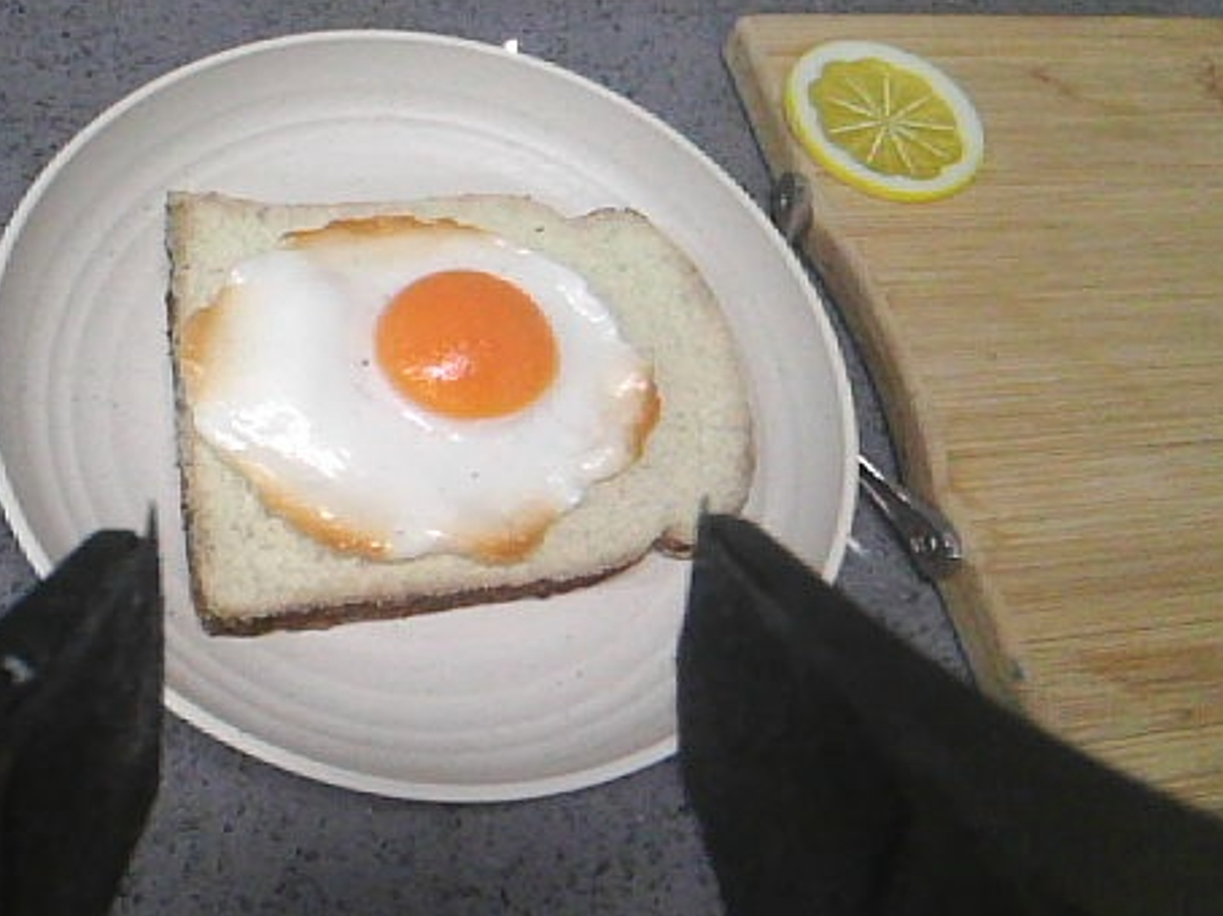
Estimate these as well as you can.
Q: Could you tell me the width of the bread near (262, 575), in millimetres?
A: 134
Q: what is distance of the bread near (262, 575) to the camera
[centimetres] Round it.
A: 27
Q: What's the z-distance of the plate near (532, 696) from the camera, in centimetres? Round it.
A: 28
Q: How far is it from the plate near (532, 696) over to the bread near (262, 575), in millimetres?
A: 63
